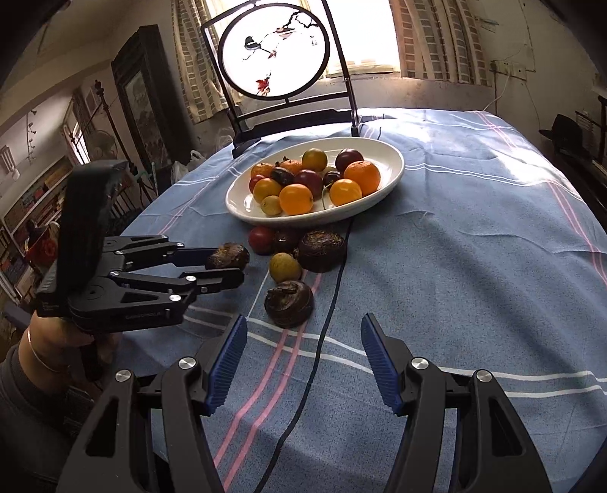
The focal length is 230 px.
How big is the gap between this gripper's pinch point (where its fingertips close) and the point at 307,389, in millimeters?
48

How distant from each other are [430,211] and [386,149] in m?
0.156

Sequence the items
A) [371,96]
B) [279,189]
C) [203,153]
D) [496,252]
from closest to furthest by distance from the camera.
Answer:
[496,252], [279,189], [371,96], [203,153]

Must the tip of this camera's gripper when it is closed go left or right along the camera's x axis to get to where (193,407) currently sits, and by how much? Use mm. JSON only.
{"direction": "left", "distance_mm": 36}

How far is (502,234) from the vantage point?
0.569 feet

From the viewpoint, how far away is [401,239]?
0.702ft

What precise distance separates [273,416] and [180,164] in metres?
1.521

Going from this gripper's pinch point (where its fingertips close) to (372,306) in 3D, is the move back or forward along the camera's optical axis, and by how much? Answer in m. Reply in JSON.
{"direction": "forward", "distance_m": 0.044}

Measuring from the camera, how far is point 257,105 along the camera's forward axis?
1217 millimetres

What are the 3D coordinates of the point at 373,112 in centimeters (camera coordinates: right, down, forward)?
(21.2, -45.0, 59.7)

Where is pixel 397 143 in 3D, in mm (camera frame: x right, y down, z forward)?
(188, -233, 408)

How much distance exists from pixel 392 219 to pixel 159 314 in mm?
226

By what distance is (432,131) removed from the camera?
1.378ft

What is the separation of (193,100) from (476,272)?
4.907ft

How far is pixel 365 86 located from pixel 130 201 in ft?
10.111

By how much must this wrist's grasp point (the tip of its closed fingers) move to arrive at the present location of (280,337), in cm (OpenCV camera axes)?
(-2.0, 2.5, 4.5)

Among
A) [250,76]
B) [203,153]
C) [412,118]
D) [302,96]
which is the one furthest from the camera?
[203,153]

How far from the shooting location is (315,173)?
0.282 m

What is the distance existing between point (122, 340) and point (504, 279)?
1.218ft

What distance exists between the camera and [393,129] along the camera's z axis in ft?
1.543

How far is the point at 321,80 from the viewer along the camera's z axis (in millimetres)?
989

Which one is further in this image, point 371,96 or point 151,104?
point 151,104

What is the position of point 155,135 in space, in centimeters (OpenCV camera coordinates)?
(-115.7, -95.0, 134.9)

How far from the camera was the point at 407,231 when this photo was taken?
0.710ft

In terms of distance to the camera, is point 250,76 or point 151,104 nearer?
point 250,76

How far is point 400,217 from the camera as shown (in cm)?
22.8

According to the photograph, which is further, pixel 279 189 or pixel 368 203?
pixel 279 189
